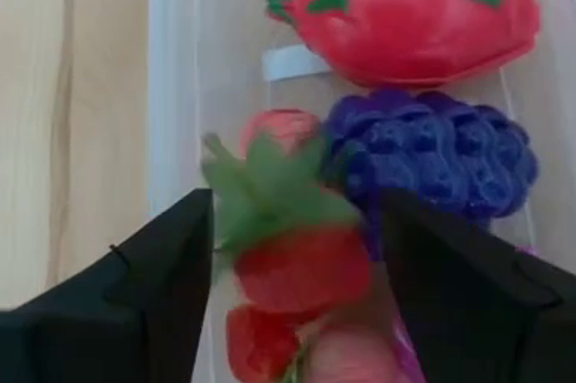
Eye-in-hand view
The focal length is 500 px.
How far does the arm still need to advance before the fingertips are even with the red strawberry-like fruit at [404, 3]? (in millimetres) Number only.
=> 36
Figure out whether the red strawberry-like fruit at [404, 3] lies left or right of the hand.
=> right
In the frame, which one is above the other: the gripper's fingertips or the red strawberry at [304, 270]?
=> the gripper's fingertips
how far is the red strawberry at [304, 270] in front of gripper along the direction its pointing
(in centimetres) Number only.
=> 0.7
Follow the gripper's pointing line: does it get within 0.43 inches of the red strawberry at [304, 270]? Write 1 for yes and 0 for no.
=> 0
